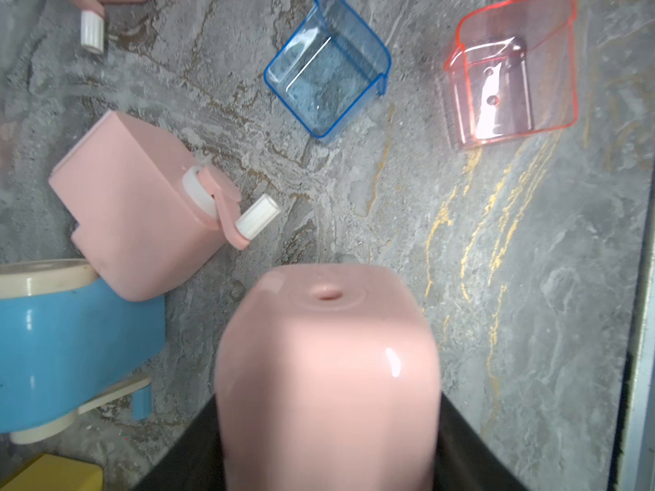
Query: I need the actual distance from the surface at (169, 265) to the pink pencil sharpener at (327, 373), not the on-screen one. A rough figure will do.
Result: about 5 inches
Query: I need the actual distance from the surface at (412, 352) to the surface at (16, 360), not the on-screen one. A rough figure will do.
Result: about 6 inches
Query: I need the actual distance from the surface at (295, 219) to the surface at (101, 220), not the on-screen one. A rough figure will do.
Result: about 4 inches
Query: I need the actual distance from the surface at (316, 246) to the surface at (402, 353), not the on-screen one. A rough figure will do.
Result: about 5 inches
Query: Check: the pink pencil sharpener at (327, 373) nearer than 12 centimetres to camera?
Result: yes
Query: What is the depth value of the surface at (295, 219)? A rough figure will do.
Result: about 7 inches
